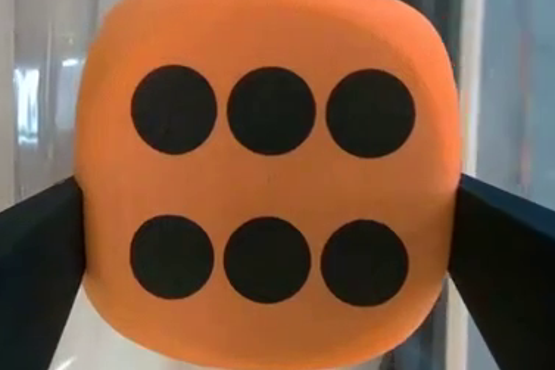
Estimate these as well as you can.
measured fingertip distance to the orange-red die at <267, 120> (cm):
3
